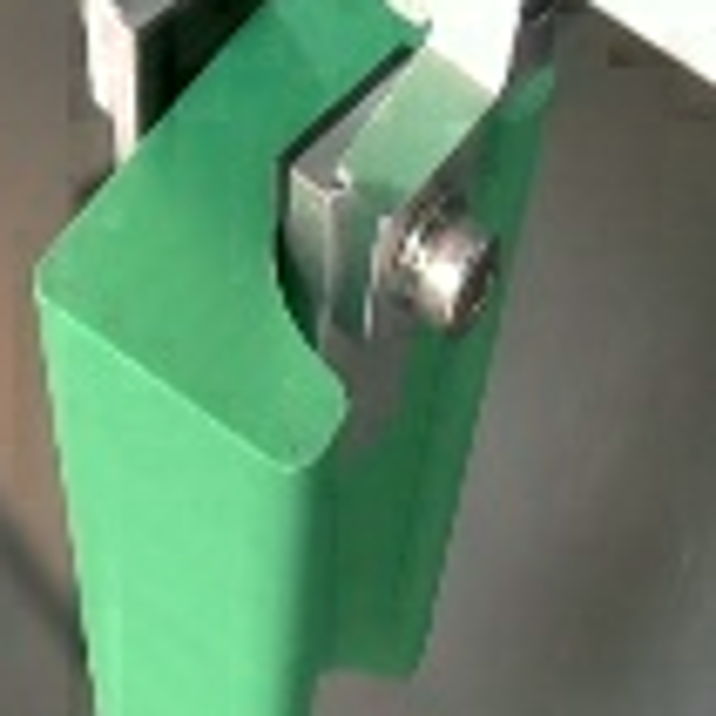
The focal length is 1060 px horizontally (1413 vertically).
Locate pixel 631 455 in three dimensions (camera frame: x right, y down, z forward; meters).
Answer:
(0.087, 0.025, 0.355)

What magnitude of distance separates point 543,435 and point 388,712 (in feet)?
0.30

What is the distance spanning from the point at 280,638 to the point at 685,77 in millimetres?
266

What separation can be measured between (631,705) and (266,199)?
10.22 inches

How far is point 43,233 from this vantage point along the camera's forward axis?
464 millimetres

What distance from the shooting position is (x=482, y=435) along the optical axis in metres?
0.38

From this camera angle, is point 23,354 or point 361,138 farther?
point 23,354

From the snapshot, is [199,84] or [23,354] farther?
[23,354]

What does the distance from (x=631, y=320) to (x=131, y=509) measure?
25.2cm

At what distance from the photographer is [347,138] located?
12.3 cm

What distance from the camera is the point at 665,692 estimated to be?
34.4 cm

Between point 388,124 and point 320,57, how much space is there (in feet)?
0.08

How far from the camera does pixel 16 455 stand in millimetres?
461

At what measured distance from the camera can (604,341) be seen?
362 mm

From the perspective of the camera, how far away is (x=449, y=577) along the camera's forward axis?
376 mm

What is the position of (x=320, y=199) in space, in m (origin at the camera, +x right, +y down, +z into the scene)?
(-0.004, -0.012, 0.116)

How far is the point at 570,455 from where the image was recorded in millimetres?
364

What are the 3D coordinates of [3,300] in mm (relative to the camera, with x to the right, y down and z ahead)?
(-161, -20, 470)

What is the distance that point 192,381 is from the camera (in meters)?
0.12
